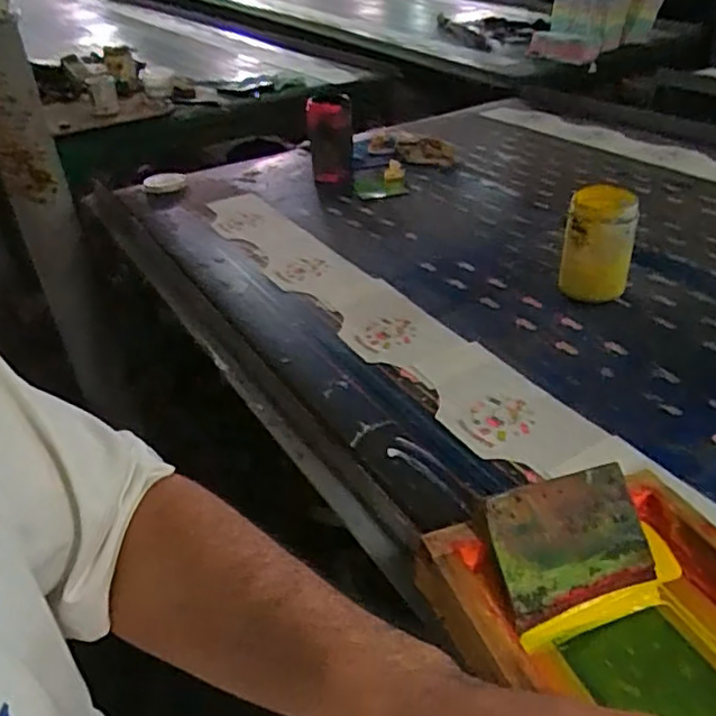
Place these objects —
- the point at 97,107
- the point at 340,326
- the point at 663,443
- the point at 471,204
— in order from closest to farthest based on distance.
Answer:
the point at 663,443
the point at 340,326
the point at 471,204
the point at 97,107

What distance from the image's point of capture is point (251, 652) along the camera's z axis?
289mm

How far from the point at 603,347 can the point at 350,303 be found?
1.222 feet

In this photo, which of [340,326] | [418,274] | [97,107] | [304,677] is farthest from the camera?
[97,107]

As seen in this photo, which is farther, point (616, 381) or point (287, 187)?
point (287, 187)

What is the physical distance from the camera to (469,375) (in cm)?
83.0

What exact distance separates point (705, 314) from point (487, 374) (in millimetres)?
365

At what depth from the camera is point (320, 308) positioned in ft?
3.330

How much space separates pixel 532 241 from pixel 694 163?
603 millimetres

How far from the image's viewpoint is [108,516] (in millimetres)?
337

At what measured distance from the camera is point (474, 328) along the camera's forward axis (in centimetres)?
93.0

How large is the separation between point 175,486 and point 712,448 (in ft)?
1.951

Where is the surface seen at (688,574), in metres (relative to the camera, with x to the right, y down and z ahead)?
(0.284, 0.186, 0.561)

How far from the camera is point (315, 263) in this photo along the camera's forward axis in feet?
3.729

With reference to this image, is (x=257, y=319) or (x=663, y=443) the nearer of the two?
(x=663, y=443)

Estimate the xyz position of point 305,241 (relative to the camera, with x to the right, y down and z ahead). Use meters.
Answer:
(-0.099, -0.219, 1.234)

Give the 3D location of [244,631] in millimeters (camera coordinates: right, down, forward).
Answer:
(-51, 122, 292)

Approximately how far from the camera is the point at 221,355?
936 millimetres

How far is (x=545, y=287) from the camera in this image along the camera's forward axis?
1.012m

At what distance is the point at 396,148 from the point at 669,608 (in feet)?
4.429

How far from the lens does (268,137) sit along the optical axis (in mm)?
2324

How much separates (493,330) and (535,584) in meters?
0.460
